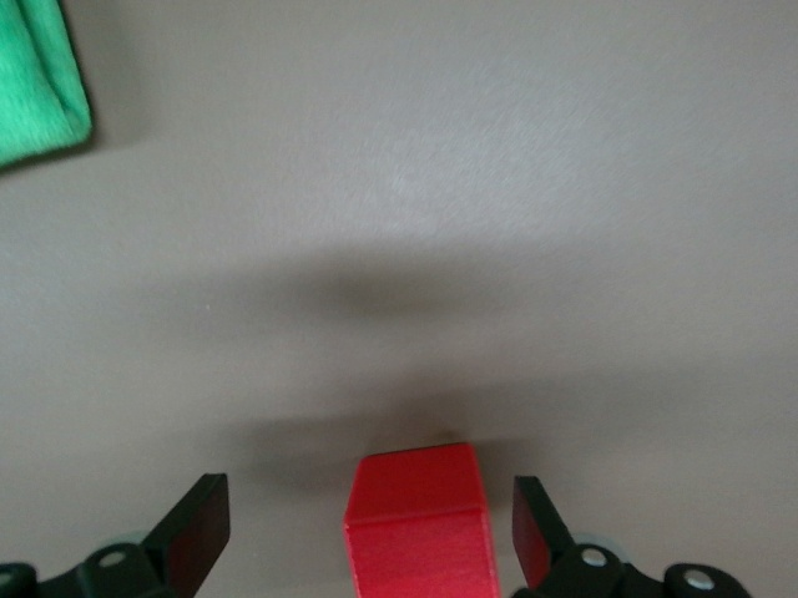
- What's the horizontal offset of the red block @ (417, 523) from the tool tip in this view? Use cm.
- Right by 1.5 cm
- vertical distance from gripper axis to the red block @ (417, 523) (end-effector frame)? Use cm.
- Down by 1.2 cm
